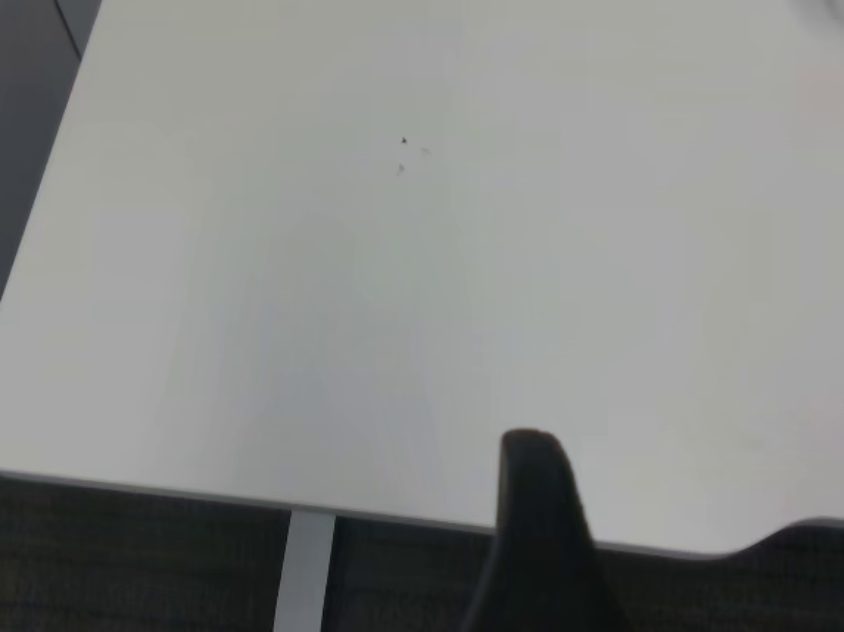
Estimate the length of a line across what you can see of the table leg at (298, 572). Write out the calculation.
Real span ≈ 5.8 cm
Endpoints: (284, 570), (326, 576)
Apparent span = √((326 - 284)² + (576 - 570)²) = 42 px
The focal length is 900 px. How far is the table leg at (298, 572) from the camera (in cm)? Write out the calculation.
Distance = focal length · real span / apparent span = 900 · 5.8 / 42 = 124.3 cm
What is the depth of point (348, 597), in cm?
125.8
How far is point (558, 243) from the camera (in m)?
0.528
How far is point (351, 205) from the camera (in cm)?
54.1
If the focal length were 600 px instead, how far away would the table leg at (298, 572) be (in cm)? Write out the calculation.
Distance = focal length · real span / apparent span = 600 · 5.8 / 42 = 82.9 cm
